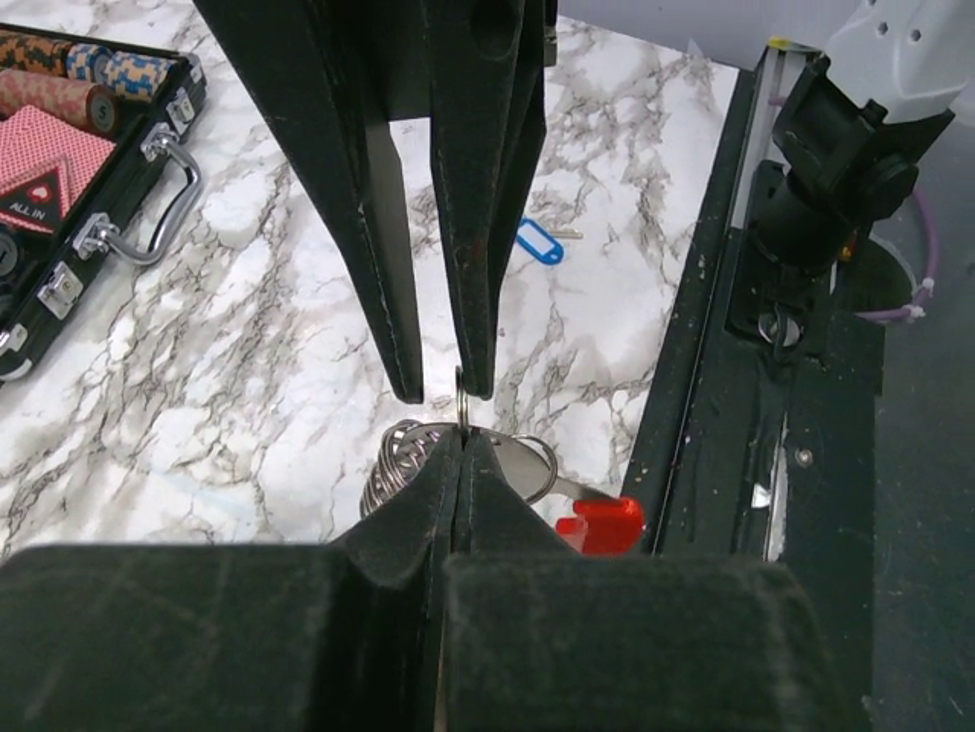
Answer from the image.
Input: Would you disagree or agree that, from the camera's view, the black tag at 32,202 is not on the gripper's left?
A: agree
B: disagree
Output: B
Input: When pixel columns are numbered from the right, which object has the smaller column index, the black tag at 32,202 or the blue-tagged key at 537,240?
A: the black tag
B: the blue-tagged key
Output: B
